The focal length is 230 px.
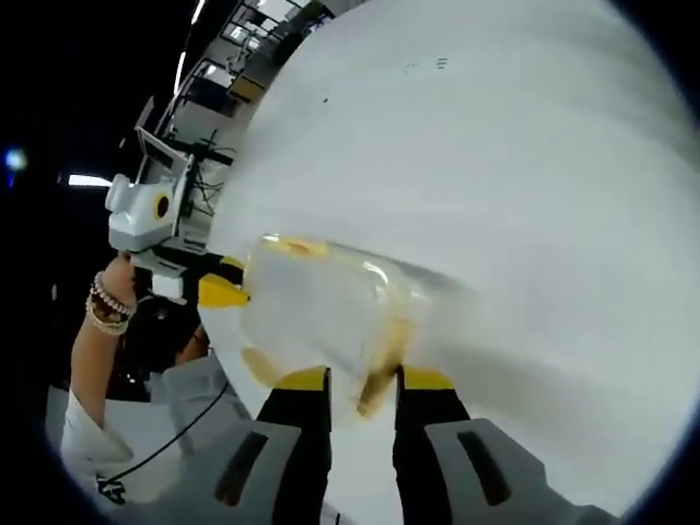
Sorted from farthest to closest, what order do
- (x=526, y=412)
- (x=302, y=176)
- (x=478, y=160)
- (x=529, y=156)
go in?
1. (x=302, y=176)
2. (x=478, y=160)
3. (x=529, y=156)
4. (x=526, y=412)

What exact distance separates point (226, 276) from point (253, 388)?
23.2cm

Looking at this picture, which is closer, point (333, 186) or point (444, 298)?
point (444, 298)

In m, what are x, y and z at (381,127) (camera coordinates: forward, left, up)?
(0.229, -0.025, 0.158)

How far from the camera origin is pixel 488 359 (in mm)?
133

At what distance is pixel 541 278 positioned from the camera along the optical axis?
11.8cm

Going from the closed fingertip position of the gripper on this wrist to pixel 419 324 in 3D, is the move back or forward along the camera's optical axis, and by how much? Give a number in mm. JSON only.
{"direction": "forward", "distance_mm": 44}

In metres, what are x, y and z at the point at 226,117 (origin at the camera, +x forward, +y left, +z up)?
(4.348, 3.407, 3.856)

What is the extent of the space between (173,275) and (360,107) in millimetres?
295

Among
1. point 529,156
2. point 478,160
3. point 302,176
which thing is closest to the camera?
point 529,156

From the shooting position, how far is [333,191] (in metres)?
0.262

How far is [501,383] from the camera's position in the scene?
0.402ft

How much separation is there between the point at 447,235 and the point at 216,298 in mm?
195

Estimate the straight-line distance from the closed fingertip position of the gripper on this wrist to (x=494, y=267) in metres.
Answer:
0.101

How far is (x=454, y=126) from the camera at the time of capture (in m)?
0.172

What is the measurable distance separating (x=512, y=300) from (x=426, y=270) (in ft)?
0.233

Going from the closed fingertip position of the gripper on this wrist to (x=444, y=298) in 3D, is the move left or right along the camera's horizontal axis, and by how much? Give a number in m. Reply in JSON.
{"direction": "right", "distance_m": 0.052}

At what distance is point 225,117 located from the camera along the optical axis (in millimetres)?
4324

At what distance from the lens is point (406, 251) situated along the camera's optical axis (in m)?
0.190

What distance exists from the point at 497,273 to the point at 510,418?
107 mm

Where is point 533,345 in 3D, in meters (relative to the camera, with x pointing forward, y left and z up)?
(0.114, -0.115, -0.052)

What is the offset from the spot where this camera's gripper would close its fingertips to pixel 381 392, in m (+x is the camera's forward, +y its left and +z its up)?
(-0.019, 0.000, -0.010)

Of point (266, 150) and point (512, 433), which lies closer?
point (512, 433)

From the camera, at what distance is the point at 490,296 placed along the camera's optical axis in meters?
0.141

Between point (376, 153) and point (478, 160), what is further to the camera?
point (376, 153)

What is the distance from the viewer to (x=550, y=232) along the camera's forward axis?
116mm

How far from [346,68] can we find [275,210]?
300 mm
